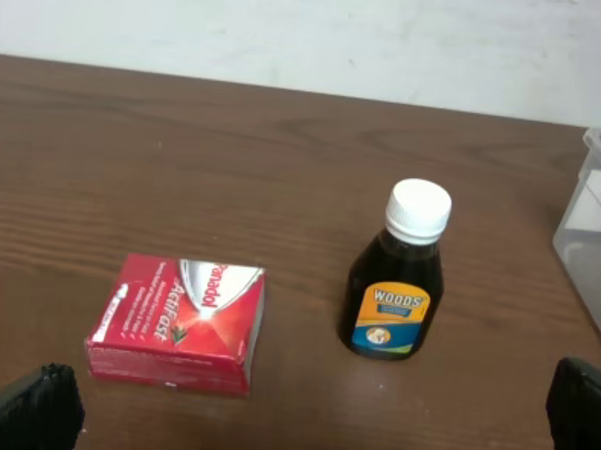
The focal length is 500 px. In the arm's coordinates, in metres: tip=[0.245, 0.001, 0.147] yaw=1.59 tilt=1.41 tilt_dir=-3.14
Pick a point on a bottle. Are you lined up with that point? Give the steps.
Bottle: at (395, 287)
Where the gripper would land if lowered straight down: below the picture
Offset right in the picture ≈ 0.062 m
Offset up in the picture ≈ 0.133 m
Picture right, in the arm's axes = (cos(yaw), sin(yaw)) = (cos(1.59), sin(1.59)) = (-0.019, 1.000)
Picture up, in the arm's axes = (-sin(yaw), cos(yaw)) = (-1.000, -0.019)
Move = offset right × picture right + offset up × picture up = 0.062 × (-0.019, 1.000) + 0.133 × (-1.000, -0.019) = (-0.134, 0.059) m
New position = tip + move = (0.245, 0.001) + (-0.134, 0.059) = (0.111, 0.060) m
Length of the move = √((-0.134)² + 0.059²) = 0.146 m
Lined up (within 0.02 m)? 0.146 ≥ 0.02, so no
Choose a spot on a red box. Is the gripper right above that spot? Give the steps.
Red box: at (174, 333)
Where the gripper would land if lowered straight down: below the picture
Offset right in the picture ≈ -0.052 m
Offset up in the picture ≈ 0.117 m
Picture right, in the arm's axes = (cos(yaw), sin(yaw)) = (cos(1.59), sin(1.59)) = (-0.019, 1.000)
Picture up, in the arm's axes = (-sin(yaw), cos(yaw)) = (-1.000, -0.019)
Move = offset right × picture right + offset up × picture up = -0.052 × (-0.019, 1.000) + 0.117 × (-1.000, -0.019) = (-0.116, -0.054) m
New position = tip + move = (0.245, 0.001) + (-0.116, -0.054) = (0.129, -0.053) m
Length of the move = √((-0.116)² + (-0.054)²) = 0.128 m
Lined up (within 0.02 m)? 0.128 ≥ 0.02, so no
